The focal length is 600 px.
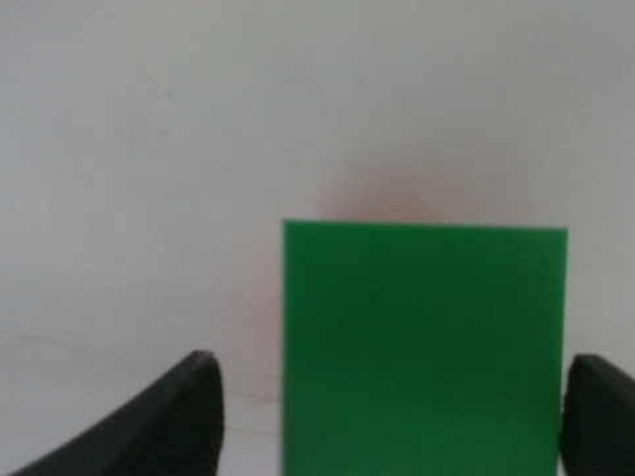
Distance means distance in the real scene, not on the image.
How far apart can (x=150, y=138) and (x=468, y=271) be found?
0.422 feet

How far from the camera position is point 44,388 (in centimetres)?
22.0

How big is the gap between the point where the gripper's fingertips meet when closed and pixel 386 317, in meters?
0.02

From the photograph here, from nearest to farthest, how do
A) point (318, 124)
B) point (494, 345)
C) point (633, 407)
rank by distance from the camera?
point (633, 407) → point (494, 345) → point (318, 124)

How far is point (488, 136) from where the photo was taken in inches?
7.97

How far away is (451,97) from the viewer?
0.659ft

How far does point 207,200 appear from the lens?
0.21 metres

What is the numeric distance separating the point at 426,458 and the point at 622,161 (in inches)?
5.24

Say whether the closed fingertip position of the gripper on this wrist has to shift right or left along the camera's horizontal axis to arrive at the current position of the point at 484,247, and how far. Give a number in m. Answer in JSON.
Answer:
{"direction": "right", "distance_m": 0.021}

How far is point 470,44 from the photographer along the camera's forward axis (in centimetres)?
19.8

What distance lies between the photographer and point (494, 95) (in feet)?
0.66

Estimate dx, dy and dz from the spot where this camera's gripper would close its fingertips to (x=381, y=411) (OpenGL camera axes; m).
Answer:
(-0.001, -0.006, -0.010)

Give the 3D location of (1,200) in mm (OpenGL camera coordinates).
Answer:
(-109, 13, -216)

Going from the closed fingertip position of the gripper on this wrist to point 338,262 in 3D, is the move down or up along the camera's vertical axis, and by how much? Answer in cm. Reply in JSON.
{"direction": "up", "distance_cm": 2.6}

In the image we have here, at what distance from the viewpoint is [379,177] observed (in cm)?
20.4

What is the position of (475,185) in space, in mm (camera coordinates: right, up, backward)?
(55, 18, -204)

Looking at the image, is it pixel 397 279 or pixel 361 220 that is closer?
pixel 397 279

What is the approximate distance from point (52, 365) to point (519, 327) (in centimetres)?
16.7

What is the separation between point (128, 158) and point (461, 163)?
0.11 metres

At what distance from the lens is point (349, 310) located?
13.0cm

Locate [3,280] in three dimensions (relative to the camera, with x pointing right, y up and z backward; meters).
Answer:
(-0.109, -0.015, -0.218)

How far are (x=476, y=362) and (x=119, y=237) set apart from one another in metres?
0.14

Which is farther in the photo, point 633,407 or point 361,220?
point 361,220

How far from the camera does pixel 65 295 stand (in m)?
0.22

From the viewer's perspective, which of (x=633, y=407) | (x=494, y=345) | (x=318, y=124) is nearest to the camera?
(x=633, y=407)
